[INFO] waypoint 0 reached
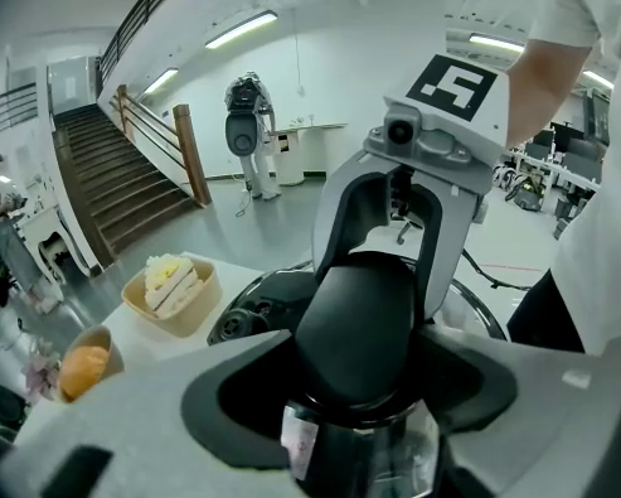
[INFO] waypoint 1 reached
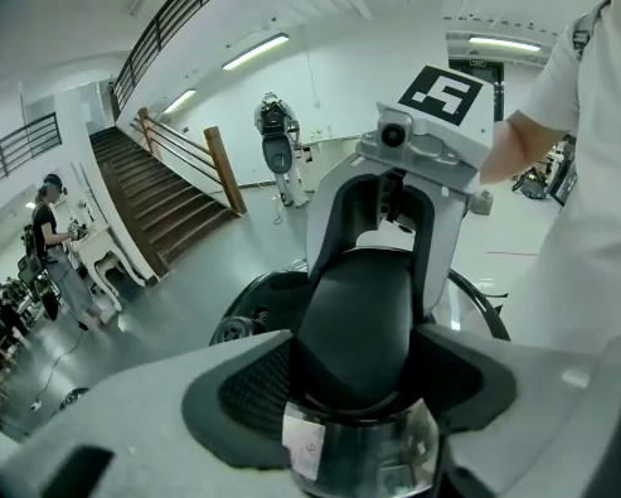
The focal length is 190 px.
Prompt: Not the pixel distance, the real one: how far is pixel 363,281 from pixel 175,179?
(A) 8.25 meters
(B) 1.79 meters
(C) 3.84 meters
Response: C

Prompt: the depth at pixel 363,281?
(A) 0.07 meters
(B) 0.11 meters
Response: B

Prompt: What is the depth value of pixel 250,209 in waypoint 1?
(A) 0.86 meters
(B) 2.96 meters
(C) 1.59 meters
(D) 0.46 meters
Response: B

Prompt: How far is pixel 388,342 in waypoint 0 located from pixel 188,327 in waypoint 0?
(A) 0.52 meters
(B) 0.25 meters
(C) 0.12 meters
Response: B

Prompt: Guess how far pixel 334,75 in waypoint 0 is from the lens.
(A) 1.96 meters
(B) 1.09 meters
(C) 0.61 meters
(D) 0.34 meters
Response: A

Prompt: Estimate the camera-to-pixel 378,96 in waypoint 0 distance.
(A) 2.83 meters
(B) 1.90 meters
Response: B

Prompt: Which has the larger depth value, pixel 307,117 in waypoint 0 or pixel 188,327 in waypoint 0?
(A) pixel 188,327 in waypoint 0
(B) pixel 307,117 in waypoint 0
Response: B

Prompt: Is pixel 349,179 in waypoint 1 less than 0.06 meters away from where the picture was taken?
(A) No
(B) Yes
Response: A

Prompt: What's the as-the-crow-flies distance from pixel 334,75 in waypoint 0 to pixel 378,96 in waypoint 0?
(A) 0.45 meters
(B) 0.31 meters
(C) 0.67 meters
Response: C

